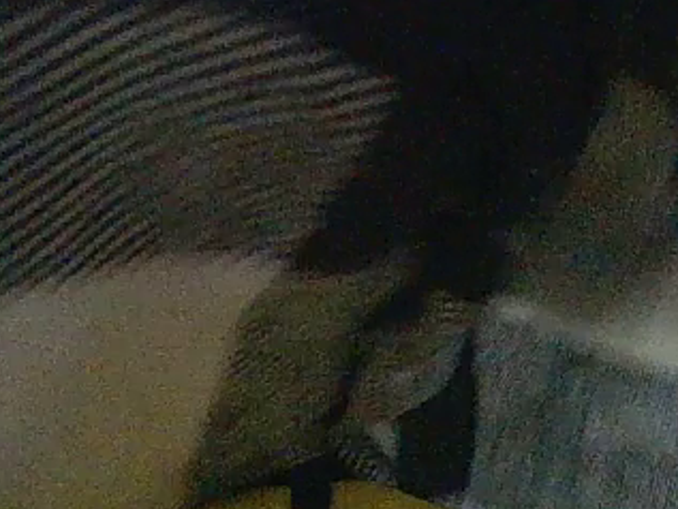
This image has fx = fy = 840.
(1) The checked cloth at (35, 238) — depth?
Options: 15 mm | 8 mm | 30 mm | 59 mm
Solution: 59 mm
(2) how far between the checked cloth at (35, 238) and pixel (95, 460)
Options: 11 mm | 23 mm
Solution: 23 mm
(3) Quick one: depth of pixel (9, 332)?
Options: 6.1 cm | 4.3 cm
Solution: 6.1 cm
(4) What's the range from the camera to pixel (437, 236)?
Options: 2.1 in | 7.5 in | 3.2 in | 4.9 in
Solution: 3.2 in
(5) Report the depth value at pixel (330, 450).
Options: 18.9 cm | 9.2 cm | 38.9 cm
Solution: 9.2 cm
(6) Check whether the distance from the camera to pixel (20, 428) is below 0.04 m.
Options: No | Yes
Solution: No
